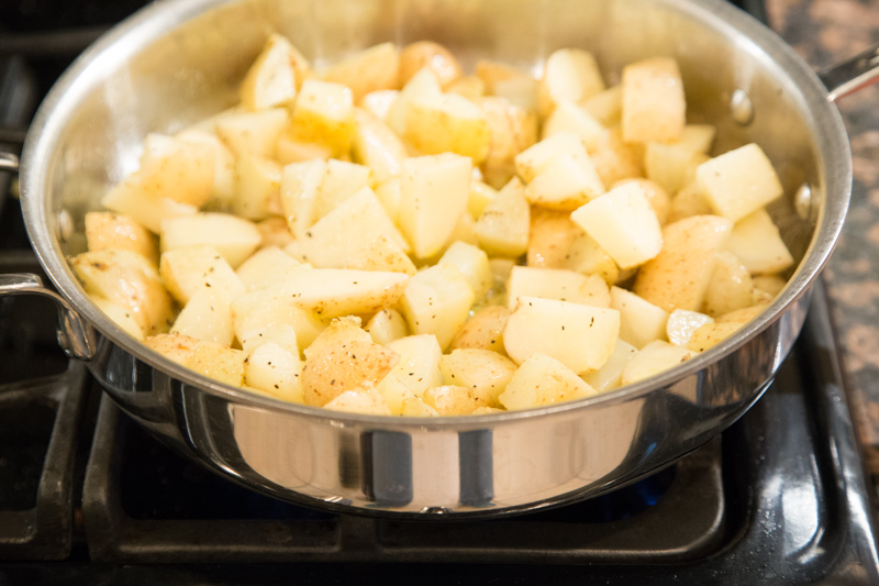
1. What is the real-world size of the peeled potato cube at (562,332) at its longest (cm)? Number only.
3.4
2. How far away from the viewer does the pile of potato cubes sit (cm)? Number only.
41.2
3. Before I go further, how long is the pile of potato cubes (cm)? Number only.
23.9
